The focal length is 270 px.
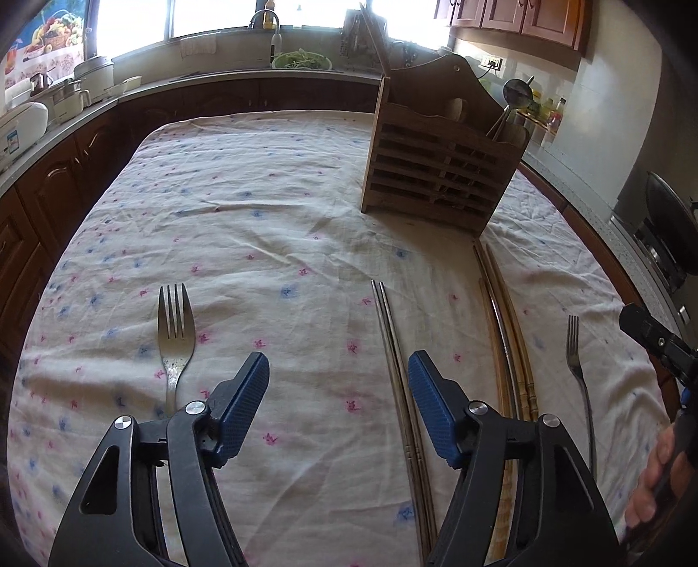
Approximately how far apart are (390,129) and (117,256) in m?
0.273

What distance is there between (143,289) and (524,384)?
30.3 centimetres

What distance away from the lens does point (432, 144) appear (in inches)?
8.14

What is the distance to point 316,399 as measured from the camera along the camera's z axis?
0.144 m

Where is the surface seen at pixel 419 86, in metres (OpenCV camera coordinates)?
(0.086, -0.205, 0.210)

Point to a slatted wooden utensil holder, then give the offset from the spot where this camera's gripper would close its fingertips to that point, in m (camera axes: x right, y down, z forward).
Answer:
(441, 175), offset (0.101, -0.142, 0.098)

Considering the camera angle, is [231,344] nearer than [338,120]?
Yes

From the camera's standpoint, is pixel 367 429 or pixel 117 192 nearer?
pixel 367 429

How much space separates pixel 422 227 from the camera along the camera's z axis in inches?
10.52

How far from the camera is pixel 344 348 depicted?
168mm

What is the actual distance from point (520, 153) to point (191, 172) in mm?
380

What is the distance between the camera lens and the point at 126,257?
0.621ft

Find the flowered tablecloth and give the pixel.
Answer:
[262,210]

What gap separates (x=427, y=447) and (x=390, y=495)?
1.44 inches

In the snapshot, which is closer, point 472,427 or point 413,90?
point 472,427

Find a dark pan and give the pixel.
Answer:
[672, 223]

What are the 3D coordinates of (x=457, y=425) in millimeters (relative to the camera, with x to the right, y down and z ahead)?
(37, 42, 68)

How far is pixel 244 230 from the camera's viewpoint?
0.228 meters

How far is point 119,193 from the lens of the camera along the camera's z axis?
10.04 inches

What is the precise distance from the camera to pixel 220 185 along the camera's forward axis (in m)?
0.274

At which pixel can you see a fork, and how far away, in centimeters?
[174, 332], 15.5 centimeters
